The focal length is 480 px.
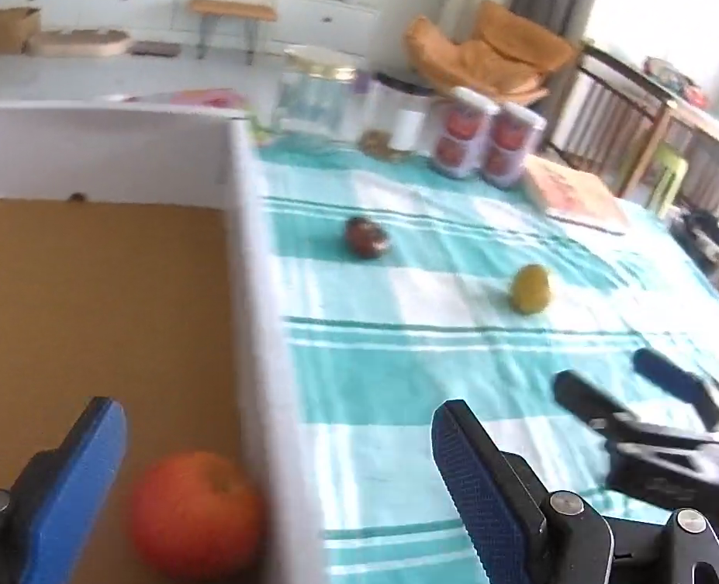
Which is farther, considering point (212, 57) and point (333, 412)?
point (212, 57)

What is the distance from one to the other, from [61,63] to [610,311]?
8.035ft

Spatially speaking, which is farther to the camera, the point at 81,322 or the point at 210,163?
the point at 210,163

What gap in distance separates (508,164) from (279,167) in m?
0.34

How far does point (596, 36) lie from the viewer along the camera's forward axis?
7.044 ft

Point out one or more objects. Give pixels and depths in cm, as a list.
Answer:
- white-walled box (259, 260): 25.2 cm
- red-orange apple (198, 514): 16.9 cm

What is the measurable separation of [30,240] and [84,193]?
0.07m

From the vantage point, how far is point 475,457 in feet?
0.32

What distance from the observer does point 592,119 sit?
2.19 meters

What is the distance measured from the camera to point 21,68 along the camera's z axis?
1.72m

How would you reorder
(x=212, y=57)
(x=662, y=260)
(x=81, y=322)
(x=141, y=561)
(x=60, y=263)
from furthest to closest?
(x=212, y=57) > (x=662, y=260) > (x=60, y=263) > (x=81, y=322) > (x=141, y=561)

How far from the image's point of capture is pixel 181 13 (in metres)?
2.20

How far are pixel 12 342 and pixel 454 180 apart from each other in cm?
56.5

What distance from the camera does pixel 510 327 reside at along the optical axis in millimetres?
442

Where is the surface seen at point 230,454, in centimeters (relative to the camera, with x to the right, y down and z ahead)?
(-7.1, 9.4, 25.7)

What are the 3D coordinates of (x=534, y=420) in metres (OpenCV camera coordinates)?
(0.144, 0.103, 0.362)

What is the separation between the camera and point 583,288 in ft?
1.78

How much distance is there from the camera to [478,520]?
0.09 metres
